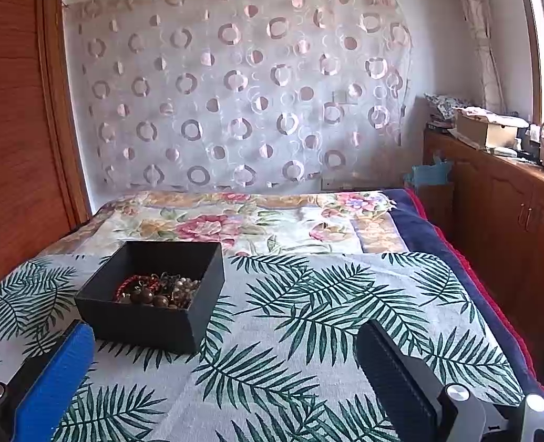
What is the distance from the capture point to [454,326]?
0.963 ft

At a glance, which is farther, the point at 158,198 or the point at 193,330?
the point at 158,198

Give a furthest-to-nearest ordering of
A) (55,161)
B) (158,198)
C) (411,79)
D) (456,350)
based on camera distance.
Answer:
(411,79), (158,198), (55,161), (456,350)

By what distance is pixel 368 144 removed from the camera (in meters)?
2.093

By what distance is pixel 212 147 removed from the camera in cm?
214.1

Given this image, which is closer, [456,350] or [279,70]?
[456,350]

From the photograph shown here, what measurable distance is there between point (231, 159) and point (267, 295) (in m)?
1.897

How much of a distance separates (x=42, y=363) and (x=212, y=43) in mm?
2181

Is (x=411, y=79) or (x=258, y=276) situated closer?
(x=258, y=276)

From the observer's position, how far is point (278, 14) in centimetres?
178.7

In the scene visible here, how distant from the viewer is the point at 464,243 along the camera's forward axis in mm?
1617

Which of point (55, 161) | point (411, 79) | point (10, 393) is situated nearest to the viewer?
point (10, 393)

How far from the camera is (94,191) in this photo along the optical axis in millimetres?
2243

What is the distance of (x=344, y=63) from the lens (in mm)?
1903

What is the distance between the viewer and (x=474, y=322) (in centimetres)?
29.2

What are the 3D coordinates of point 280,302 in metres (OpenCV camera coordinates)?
(0.011, 0.091, 0.357)

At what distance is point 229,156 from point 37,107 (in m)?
1.325

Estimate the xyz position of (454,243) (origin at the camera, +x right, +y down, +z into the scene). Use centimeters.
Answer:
(111.1, 12.2, 172.7)

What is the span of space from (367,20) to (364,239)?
5.128 feet

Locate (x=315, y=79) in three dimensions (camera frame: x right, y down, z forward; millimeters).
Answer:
(305, -915, 1958)

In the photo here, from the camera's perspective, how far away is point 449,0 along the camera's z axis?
5.473 feet

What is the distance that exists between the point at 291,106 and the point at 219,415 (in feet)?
6.675

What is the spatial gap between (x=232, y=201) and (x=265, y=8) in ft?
4.360
